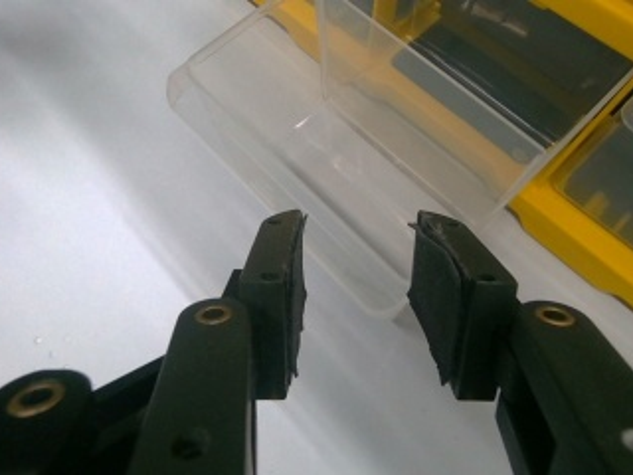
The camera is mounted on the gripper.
I'd like to know the distance between pixel x=222, y=353 and pixel x=271, y=72. Use inches. Reply in plain English.
Answer:
It's about 10.0 in.
is pixel x=271, y=72 more distant from the lens than pixel x=218, y=274
Reply YES or NO.
Answer:
YES
Distance from camera: which is greater, pixel x=497, y=187 or pixel x=453, y=422? Reply in plain English.
Answer:
I think pixel x=497, y=187.
Check whether the distance from the camera to pixel x=133, y=127 is below 20 in. Reply YES or NO.
Answer:
YES
Give me the range from the camera to pixel x=101, y=62. Use inches. Reply in plain English.
Answer:
About 11.4 in from the camera.
